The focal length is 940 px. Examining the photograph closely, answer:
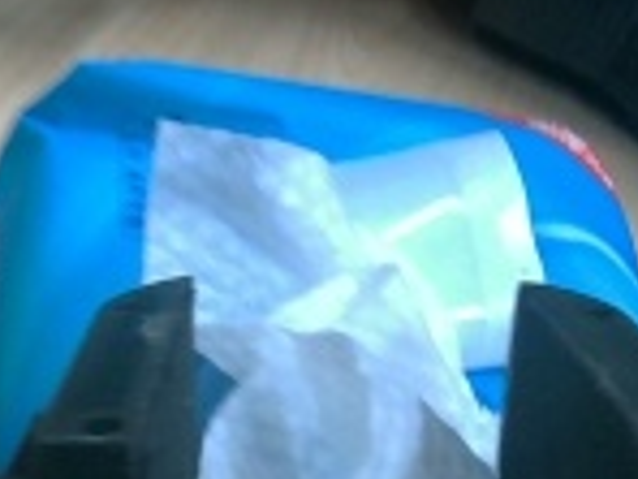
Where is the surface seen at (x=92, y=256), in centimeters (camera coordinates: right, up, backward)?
(-3.6, -0.3, -14.6)

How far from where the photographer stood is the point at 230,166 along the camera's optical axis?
0.12 meters

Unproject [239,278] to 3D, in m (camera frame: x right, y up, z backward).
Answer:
(-0.010, -0.005, -0.112)

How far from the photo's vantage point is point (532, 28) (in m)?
0.28

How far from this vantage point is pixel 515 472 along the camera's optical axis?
0.321 feet

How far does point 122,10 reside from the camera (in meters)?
0.27

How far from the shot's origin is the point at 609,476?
78 millimetres

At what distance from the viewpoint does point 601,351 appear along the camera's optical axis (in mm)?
88

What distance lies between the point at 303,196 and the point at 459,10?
22.4 cm

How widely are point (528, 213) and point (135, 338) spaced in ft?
0.25

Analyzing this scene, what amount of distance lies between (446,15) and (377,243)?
7.95 inches

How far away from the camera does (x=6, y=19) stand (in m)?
0.26

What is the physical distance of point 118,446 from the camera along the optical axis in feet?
0.23

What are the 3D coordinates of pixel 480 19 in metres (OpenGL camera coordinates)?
(0.048, 0.066, -0.293)

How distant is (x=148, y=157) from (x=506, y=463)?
0.285 feet

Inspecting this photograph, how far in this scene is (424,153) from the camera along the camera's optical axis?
0.15 meters
